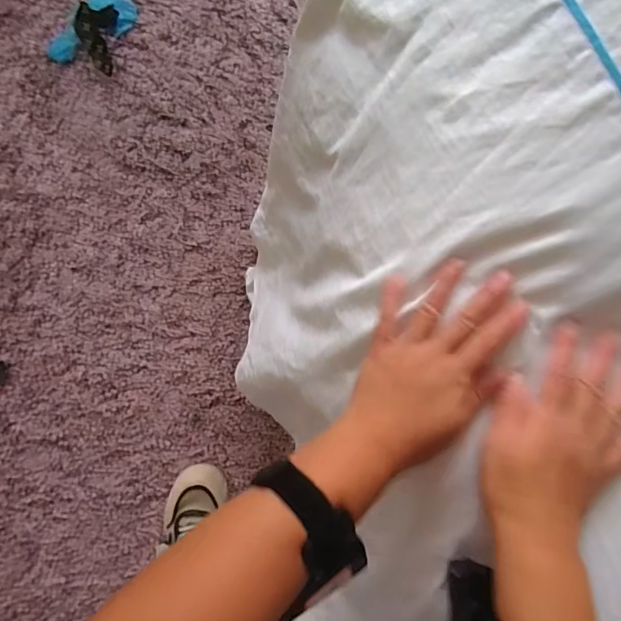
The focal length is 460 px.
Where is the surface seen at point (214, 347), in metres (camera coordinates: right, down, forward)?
(-0.169, 0.064, 0.811)

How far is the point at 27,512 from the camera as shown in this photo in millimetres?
762

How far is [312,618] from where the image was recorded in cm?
51.0

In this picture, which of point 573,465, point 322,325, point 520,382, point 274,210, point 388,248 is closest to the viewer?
point 573,465

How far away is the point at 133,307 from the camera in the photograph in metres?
0.80

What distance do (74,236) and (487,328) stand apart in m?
0.73

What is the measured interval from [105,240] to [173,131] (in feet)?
0.74

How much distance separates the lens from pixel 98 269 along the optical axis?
31.41 inches

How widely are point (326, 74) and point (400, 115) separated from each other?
0.13m

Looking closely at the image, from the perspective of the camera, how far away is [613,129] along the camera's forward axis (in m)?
0.32

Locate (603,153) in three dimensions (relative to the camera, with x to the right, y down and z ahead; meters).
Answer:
(0.202, -0.109, 0.316)

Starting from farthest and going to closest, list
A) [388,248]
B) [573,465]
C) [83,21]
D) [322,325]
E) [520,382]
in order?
[83,21] > [322,325] > [388,248] > [520,382] > [573,465]

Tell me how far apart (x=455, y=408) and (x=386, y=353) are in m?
0.06

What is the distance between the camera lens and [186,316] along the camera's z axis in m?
0.81

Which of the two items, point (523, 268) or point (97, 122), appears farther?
point (97, 122)

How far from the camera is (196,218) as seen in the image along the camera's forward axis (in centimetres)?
81.4

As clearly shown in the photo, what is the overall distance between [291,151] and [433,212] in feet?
0.85

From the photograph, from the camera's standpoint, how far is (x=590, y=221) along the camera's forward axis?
0.32 metres

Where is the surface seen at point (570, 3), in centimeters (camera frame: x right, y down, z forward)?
(18.6, -22.0, 32.8)

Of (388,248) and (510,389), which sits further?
(388,248)

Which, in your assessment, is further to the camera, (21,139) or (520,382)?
(21,139)

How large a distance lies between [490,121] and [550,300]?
0.450ft

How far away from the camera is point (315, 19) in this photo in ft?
1.57
